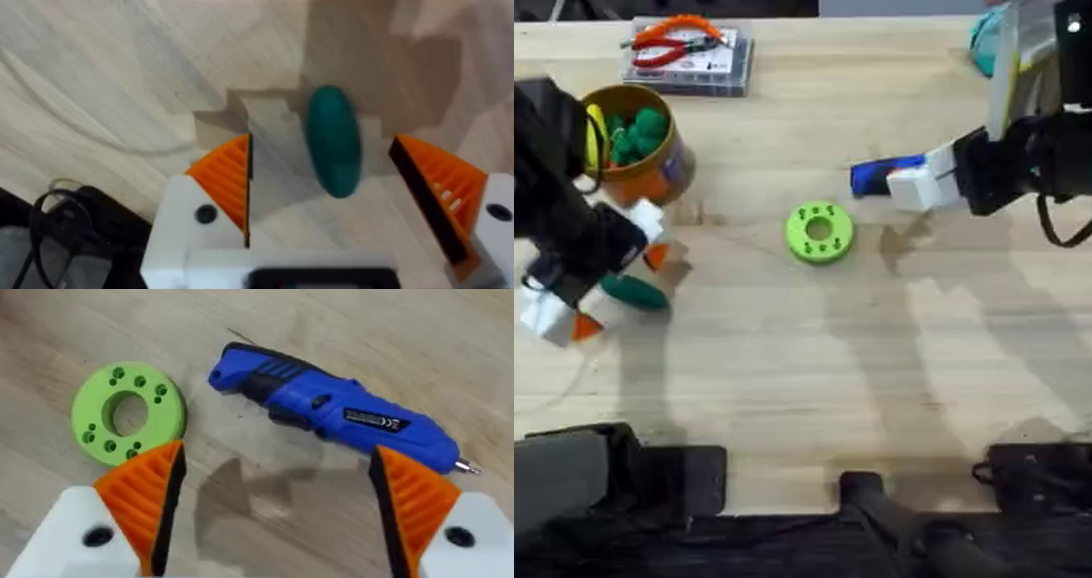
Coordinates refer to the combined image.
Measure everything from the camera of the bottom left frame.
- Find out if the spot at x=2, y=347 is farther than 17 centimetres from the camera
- yes
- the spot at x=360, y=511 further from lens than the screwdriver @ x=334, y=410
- yes
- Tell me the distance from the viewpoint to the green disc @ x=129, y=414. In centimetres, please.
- That's 33.1 centimetres.
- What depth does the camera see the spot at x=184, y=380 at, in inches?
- Looks like 13.3 inches.
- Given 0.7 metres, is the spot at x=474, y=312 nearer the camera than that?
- yes
